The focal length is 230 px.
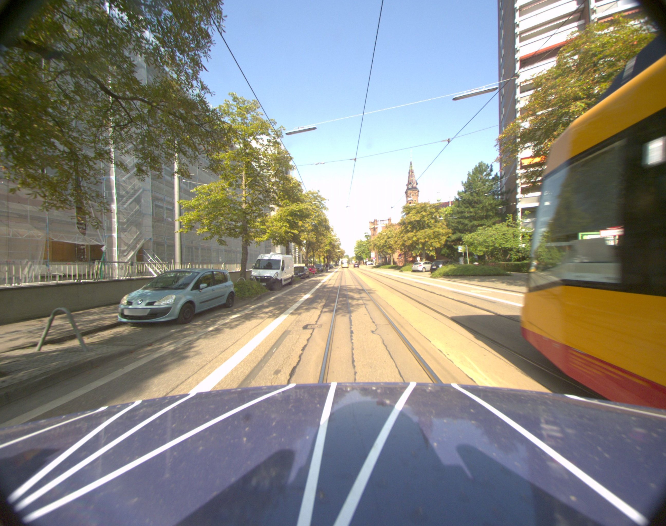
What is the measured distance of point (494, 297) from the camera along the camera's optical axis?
9957 millimetres

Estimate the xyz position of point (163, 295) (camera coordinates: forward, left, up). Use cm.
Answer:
(656, 479, -84)

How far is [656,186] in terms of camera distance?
187cm

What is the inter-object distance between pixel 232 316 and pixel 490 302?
9.51 m

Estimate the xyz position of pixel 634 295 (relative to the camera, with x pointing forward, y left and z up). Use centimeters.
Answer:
(208, -266, -27)

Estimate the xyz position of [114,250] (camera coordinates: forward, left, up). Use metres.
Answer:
(18.84, 17.67, 1.18)

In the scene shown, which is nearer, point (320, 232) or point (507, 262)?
point (507, 262)

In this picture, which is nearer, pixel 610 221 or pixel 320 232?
pixel 610 221

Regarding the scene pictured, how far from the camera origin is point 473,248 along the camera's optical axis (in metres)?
27.7

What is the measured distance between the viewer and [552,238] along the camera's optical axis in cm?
2616

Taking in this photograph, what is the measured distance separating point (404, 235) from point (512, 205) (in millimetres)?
13967

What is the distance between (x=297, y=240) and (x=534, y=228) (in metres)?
25.5

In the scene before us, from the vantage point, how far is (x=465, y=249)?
28.0m

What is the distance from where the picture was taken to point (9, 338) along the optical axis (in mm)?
5606

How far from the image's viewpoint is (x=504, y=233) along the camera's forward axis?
23.5 metres

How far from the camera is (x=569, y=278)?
48.0 ft

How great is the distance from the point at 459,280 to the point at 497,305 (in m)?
10.6

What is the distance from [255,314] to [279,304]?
6.05 ft

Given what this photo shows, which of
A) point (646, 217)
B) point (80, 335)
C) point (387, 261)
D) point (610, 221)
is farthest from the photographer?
point (387, 261)

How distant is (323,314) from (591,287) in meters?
11.3

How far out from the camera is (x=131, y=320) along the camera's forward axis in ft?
19.5

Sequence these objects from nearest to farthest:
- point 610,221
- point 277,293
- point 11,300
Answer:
point 11,300 < point 610,221 < point 277,293

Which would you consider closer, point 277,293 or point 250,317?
point 250,317
